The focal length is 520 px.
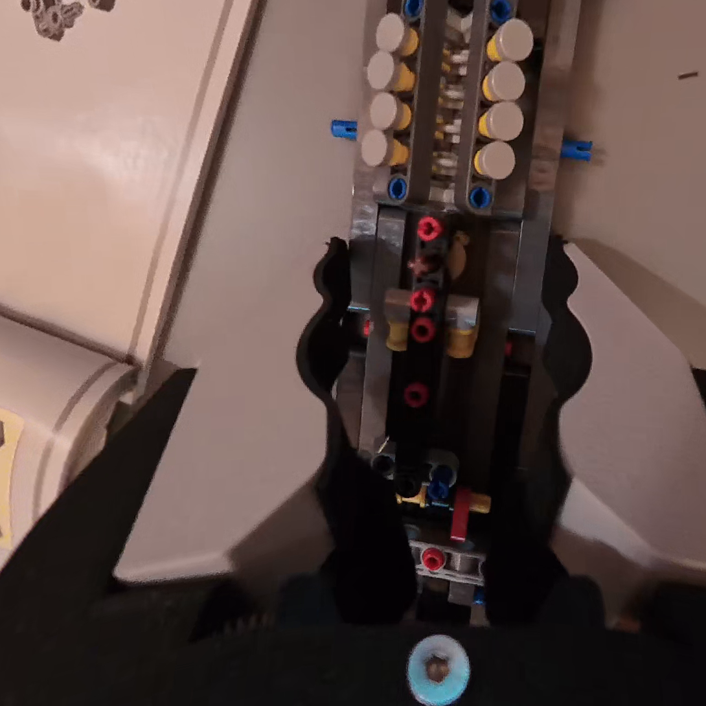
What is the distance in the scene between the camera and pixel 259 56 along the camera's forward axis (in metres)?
0.151

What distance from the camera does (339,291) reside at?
0.125 m

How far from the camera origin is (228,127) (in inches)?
6.24

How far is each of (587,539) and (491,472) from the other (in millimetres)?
85

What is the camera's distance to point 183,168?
0.528 feet

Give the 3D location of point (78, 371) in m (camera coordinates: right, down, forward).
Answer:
(-0.076, 0.004, 0.168)

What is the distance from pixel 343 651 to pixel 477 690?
13 mm

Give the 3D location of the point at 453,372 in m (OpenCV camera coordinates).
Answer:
(0.030, 0.005, 0.145)

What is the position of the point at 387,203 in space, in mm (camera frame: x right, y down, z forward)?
(10, -41, 137)

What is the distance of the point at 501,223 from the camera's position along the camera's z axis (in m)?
0.134

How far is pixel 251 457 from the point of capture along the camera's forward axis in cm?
8.2

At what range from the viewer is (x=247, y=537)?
70 millimetres

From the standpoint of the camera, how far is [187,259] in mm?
172

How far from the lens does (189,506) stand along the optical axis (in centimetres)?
7.6
